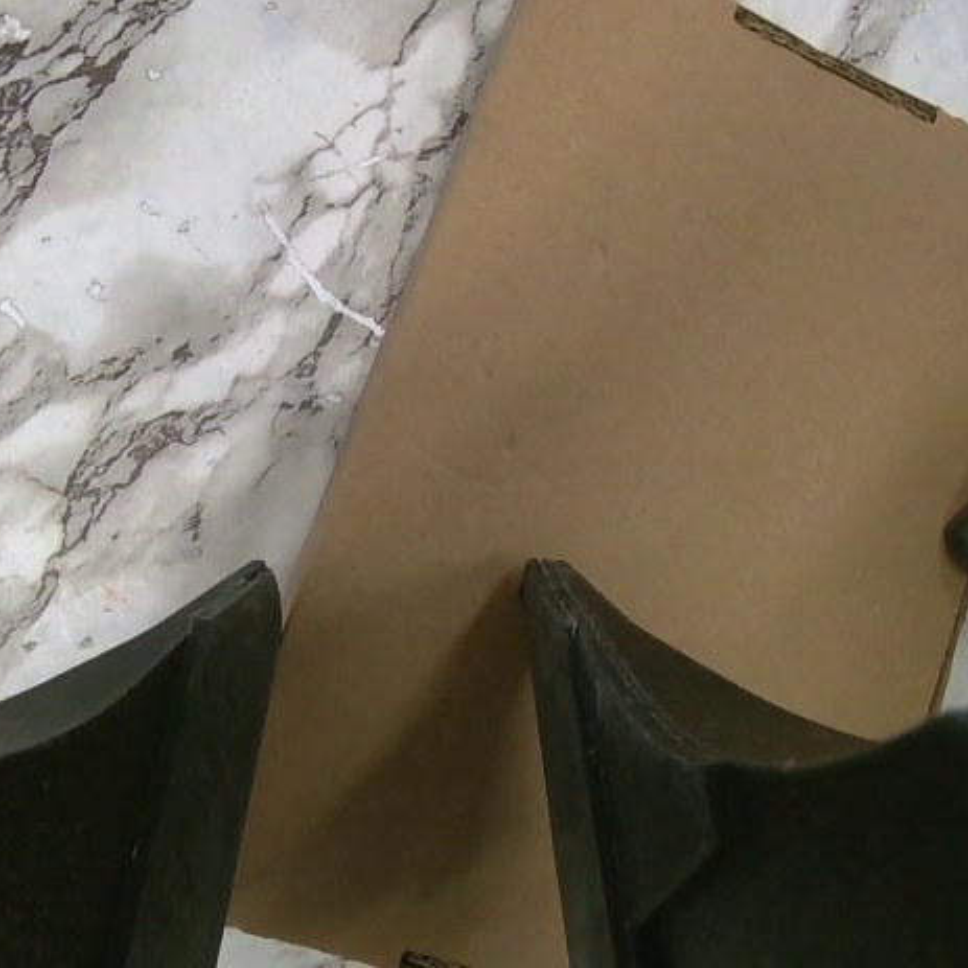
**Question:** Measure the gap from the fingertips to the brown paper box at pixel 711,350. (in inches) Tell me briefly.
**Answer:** Around 3.0 in, I'd say.

